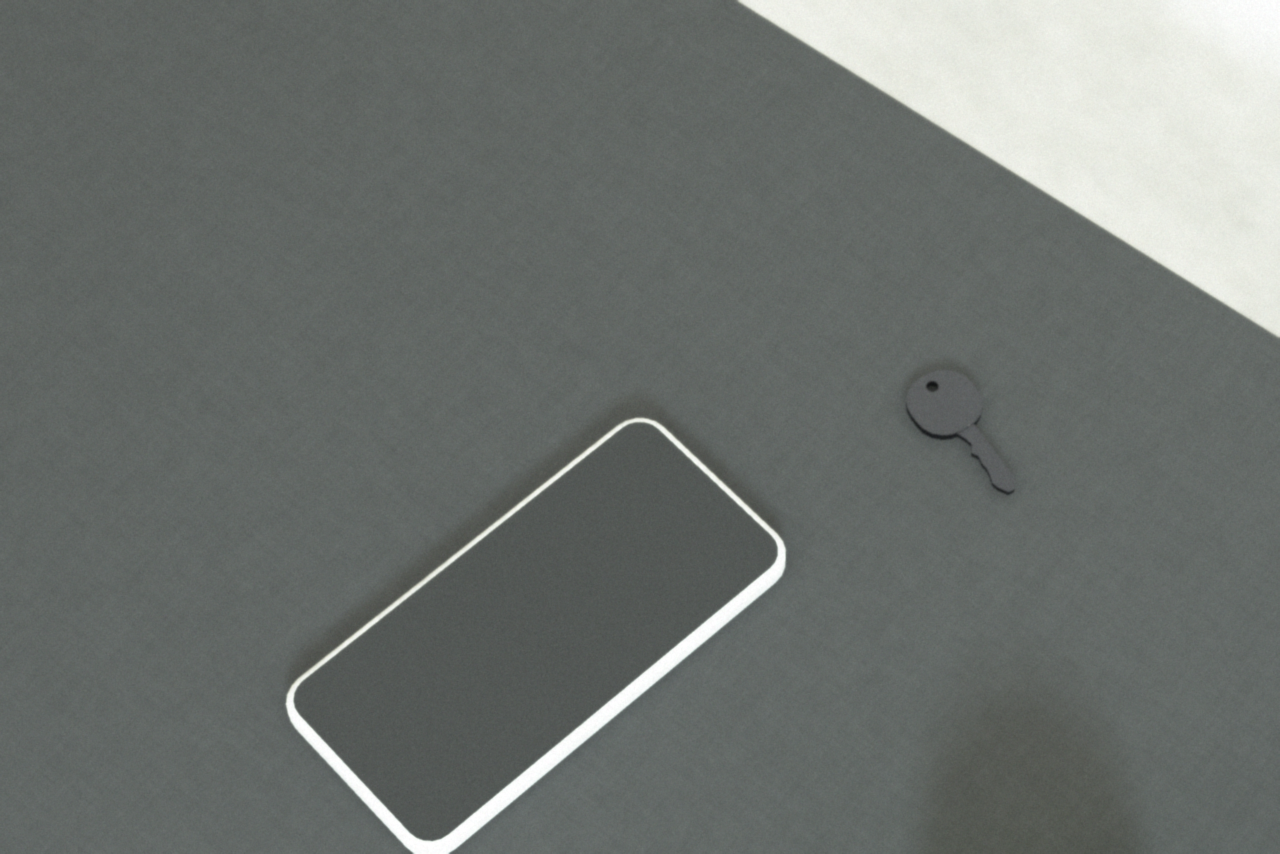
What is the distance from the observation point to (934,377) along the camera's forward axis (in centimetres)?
97.9

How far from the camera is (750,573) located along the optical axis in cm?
94.0

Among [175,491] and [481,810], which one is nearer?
[481,810]

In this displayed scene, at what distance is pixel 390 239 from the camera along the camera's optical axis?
3.330 ft

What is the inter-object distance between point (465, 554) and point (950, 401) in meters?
0.161

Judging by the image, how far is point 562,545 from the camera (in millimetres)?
947

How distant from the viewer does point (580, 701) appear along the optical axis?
3.020 feet

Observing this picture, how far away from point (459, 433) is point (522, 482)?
27 mm

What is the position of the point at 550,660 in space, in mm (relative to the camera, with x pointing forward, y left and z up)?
(927, 27, -70)

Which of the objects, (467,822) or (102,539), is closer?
(467,822)

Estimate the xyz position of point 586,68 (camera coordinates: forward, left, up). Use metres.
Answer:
(1.048, 0.018, 0.121)

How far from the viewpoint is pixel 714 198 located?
3.345 feet

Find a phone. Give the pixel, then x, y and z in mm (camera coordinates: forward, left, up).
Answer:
[534, 635], at (932, 32, -63)

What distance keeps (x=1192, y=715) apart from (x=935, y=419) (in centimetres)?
12.4

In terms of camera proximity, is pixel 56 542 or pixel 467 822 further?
pixel 56 542

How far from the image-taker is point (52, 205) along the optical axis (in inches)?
40.39

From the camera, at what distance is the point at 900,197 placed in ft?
3.339

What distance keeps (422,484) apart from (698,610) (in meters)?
0.100
